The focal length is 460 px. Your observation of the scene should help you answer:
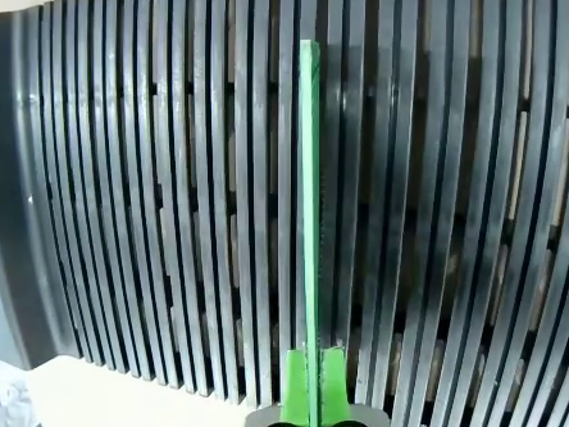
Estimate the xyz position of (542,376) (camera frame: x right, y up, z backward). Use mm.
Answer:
(97, -61, -149)

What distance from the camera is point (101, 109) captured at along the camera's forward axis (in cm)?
17.5

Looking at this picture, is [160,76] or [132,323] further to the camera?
[132,323]

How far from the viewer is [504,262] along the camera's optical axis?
14.5 centimetres

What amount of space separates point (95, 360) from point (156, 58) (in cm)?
15.4

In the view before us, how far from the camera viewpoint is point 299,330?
17.5cm

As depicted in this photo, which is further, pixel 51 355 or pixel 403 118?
pixel 51 355

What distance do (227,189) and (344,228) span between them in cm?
4.5

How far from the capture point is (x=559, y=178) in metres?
0.132

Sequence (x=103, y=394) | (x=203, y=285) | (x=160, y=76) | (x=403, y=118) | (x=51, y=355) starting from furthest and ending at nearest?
(x=103, y=394), (x=51, y=355), (x=203, y=285), (x=160, y=76), (x=403, y=118)

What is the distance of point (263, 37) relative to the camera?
0.147 m

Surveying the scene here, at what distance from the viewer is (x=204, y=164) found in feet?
0.548

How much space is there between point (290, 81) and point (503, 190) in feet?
0.252

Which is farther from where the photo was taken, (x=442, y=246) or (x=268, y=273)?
(x=268, y=273)

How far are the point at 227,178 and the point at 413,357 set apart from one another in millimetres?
95

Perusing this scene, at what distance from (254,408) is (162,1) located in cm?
17.5

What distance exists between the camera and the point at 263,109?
0.154m

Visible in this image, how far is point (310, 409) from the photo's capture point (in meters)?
0.108

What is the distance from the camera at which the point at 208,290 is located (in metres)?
0.183

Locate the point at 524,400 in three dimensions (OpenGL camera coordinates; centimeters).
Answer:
(9.2, -7.1, -15.2)

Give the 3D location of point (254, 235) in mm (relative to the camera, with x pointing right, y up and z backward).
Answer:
(-11, -8, -172)

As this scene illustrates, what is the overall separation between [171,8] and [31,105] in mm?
83

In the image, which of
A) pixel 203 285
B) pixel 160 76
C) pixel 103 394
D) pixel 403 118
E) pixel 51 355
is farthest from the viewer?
pixel 103 394
